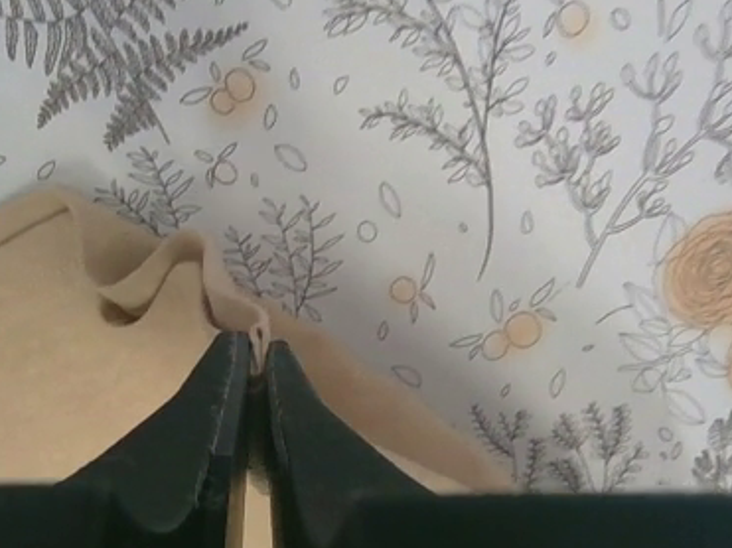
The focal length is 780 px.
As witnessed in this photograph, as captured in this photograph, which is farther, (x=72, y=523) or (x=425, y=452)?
(x=425, y=452)

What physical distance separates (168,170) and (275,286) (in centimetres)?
4.7

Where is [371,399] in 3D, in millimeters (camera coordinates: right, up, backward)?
(1, -39, -242)

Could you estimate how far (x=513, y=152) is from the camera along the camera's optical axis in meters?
0.230

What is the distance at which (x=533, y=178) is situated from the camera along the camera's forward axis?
23.5 centimetres

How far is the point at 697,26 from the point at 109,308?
18.5 cm

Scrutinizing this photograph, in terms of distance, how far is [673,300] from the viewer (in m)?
0.261

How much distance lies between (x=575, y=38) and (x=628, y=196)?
0.051m

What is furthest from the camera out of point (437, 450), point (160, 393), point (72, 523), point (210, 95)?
point (437, 450)

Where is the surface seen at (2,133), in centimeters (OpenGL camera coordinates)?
(-9.7, 3.8, -19.5)

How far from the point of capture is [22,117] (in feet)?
0.640

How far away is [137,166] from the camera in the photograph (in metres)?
0.207

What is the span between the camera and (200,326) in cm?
22.2

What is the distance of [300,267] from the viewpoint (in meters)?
0.228

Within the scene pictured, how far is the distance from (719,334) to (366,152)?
5.33 inches

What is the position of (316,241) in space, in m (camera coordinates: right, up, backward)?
(-0.015, 0.009, -0.226)

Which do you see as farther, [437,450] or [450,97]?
[437,450]

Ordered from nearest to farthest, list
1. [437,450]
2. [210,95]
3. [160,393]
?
[210,95] < [160,393] < [437,450]

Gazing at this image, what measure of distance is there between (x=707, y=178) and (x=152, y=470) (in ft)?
0.702

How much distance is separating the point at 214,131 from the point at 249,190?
20 mm

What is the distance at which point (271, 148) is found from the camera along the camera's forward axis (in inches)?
8.42

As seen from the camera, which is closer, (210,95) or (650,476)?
(210,95)

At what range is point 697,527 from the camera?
3.5cm
